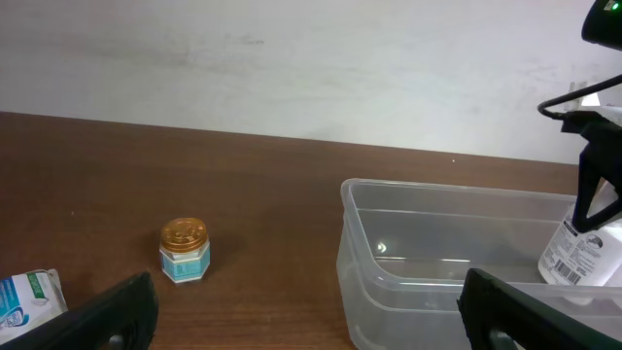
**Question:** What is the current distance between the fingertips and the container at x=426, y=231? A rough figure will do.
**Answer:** approx. 29 centimetres

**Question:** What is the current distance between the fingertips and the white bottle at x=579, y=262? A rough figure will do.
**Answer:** approx. 37 centimetres

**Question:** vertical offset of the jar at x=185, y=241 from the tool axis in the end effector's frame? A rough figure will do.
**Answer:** 10 centimetres down

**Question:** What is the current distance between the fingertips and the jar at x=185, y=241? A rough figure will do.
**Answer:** approx. 21 centimetres

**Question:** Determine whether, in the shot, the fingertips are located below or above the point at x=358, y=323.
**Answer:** above

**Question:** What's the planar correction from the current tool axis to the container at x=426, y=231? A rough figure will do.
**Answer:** 13 centimetres to the right, then 14 centimetres down

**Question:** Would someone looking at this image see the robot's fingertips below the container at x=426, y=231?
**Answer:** yes

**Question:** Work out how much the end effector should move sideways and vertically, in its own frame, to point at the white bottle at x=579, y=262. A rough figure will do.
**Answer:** 28 centimetres to the right, then 16 centimetres down

